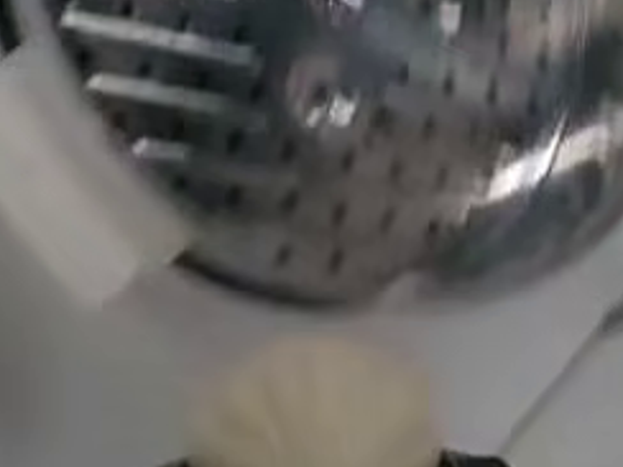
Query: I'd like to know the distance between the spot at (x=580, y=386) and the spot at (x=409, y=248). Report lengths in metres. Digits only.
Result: 0.289
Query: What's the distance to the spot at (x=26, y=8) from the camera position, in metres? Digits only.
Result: 0.297
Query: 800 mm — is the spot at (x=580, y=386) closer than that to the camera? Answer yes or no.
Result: yes
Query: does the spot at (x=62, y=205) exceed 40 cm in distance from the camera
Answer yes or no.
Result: no
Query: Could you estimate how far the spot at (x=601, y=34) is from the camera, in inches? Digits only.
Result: 16.3
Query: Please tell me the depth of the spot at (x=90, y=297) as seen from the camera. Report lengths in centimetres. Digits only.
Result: 28.8
